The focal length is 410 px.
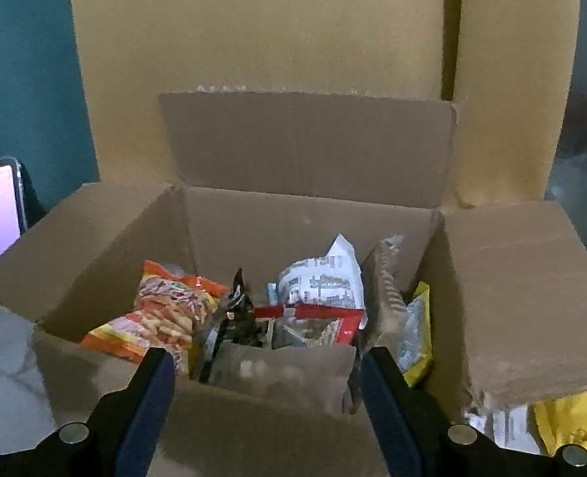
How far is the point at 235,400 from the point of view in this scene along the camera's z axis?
19.3 centimetres

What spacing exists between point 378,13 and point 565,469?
0.317 metres

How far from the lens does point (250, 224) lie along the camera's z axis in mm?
420

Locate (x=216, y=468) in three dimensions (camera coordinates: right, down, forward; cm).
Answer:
(-4.5, 13.9, 21.4)

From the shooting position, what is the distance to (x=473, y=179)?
1.093ft

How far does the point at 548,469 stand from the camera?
2.47 inches

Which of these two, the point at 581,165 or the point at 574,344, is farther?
the point at 581,165

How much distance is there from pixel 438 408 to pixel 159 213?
0.348 meters

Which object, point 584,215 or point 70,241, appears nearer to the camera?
point 70,241

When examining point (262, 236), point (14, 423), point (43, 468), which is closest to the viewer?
point (43, 468)

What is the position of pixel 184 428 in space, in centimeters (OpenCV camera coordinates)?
(-6.1, 10.8, 20.7)

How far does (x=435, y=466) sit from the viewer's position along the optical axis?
6.8 centimetres

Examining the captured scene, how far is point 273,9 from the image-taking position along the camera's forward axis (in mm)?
290

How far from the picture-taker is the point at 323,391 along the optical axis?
0.243m

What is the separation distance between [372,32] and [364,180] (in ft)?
0.436

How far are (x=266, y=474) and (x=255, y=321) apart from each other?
139 millimetres

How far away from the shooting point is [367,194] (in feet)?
1.227

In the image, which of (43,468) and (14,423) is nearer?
(43,468)

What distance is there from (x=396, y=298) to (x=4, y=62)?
48.6 centimetres

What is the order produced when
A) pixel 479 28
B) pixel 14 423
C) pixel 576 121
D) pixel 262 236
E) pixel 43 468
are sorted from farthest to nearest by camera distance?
pixel 576 121 → pixel 262 236 → pixel 14 423 → pixel 479 28 → pixel 43 468

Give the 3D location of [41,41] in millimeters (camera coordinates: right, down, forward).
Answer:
(-279, -226, 353)

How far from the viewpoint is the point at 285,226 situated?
0.412 m

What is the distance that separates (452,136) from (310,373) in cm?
21.7
